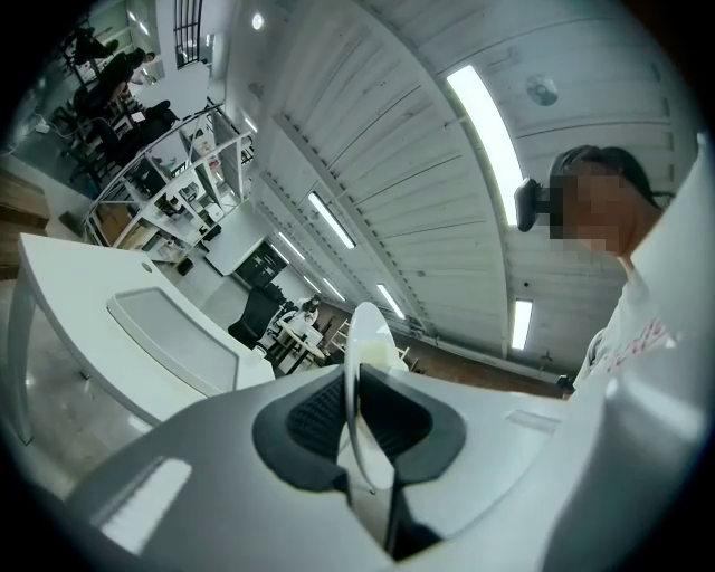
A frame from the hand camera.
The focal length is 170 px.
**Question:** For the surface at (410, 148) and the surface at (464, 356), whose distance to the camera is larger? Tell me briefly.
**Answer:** I think the surface at (464, 356).

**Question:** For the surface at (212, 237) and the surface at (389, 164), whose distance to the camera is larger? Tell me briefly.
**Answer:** I think the surface at (212, 237).

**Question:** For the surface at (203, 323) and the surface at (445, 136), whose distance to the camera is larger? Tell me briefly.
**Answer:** I think the surface at (445, 136).

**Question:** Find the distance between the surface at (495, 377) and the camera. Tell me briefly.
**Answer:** The depth is 2.44 m.

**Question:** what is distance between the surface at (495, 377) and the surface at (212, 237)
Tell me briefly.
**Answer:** They're about 7.56 m apart.

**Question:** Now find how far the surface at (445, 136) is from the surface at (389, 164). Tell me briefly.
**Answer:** It comes to 0.67 m.

